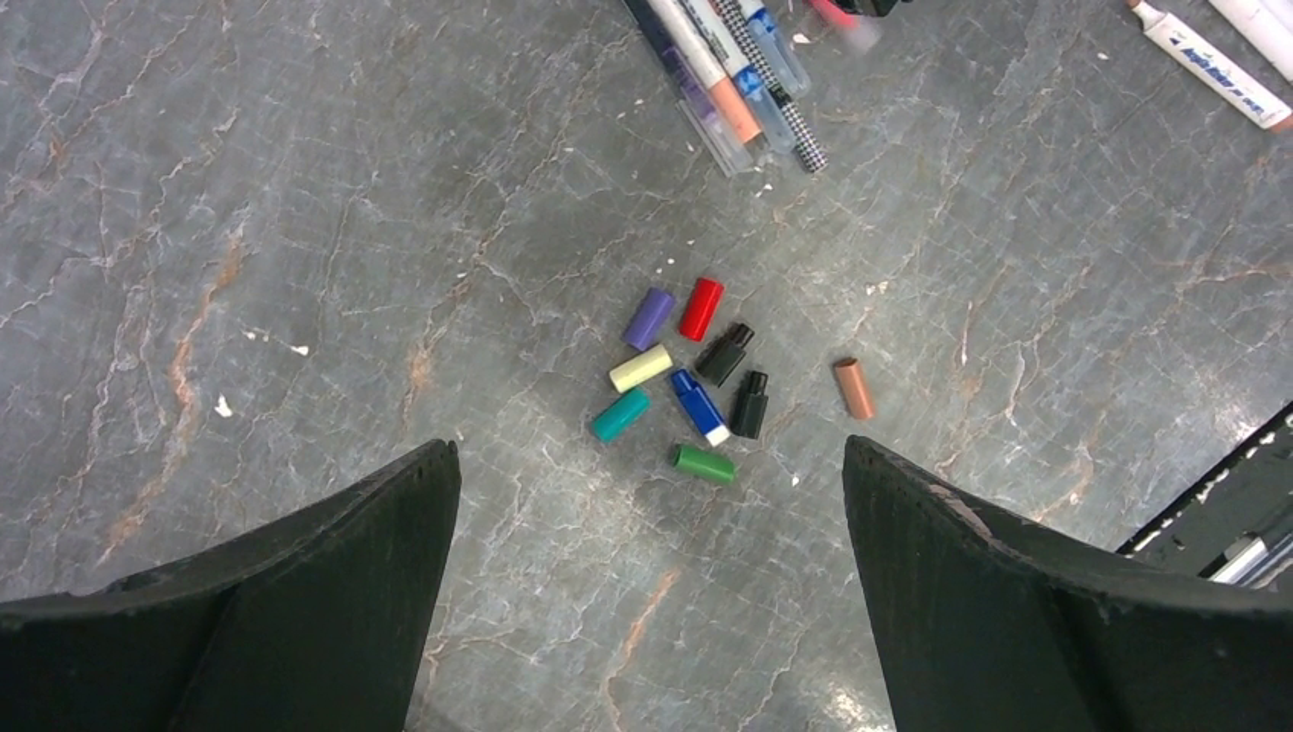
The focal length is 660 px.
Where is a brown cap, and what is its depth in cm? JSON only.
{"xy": [854, 389], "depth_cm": 33.6}
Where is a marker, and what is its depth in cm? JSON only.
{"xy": [688, 41], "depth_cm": 30.5}
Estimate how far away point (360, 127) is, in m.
0.307
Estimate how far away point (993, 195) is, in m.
0.339
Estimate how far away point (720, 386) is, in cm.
32.9
